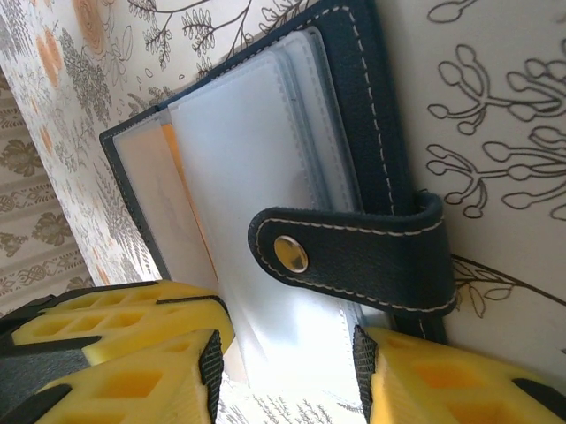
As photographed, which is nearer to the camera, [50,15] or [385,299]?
[385,299]

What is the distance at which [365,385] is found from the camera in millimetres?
86

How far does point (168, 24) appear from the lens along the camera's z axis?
12.1 cm

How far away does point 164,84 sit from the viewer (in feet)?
0.460

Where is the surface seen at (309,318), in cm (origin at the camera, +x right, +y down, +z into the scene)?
(0.8, 3.5, 11.3)

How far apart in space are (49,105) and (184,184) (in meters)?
0.294

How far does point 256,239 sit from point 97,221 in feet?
1.144

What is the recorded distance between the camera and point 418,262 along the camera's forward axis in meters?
0.063

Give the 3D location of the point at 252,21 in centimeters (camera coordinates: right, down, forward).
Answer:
(-0.9, -5.0, 9.0)

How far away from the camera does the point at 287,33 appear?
0.261 ft

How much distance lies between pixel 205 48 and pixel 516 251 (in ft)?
0.335

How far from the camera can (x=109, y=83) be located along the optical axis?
18.9 cm

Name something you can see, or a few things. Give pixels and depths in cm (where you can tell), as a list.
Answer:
- card holder (354,116): 7.5 cm
- clear sleeve (257,177)
- gold-orange card (181,169): 14.3 cm

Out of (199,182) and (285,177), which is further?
(199,182)

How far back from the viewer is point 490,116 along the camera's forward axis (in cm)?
5.7

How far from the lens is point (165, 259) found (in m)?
0.191

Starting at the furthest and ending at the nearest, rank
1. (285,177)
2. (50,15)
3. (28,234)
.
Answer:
(28,234), (50,15), (285,177)

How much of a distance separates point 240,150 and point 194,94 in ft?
0.088
